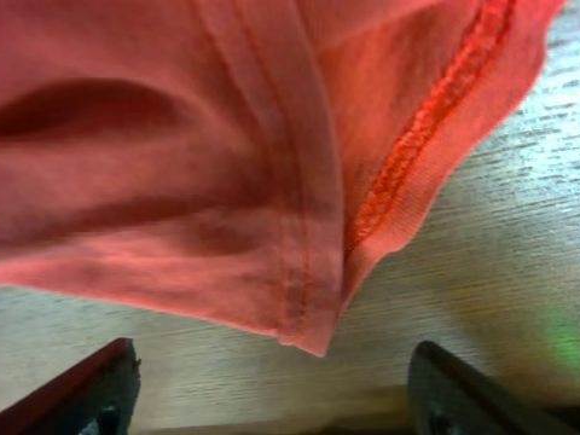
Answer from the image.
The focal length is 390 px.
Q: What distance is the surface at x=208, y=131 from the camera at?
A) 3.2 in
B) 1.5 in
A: A) 3.2 in
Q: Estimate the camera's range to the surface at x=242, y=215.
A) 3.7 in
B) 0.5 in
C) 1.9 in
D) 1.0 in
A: A) 3.7 in
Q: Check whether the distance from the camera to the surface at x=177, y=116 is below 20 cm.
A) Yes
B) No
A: A) Yes
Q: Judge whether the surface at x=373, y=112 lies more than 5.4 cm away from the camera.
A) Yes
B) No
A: A) Yes
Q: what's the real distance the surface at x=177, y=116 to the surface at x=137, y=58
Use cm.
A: 1.3 cm
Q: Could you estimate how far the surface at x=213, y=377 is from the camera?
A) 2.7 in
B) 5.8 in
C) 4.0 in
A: B) 5.8 in
